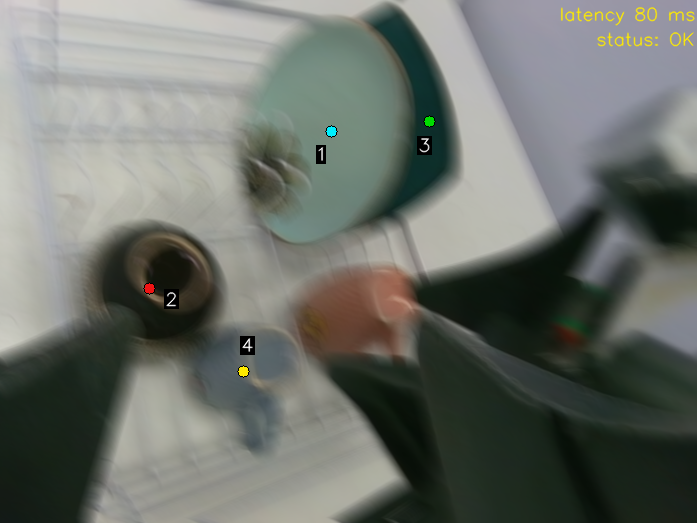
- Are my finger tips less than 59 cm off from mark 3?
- Yes
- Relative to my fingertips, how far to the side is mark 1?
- Right: 4.0 cm
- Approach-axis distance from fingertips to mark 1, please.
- Approximately 27.6 cm
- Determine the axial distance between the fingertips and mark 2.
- Approximately 11.8 cm
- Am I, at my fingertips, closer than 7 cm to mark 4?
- No
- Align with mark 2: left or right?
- Left
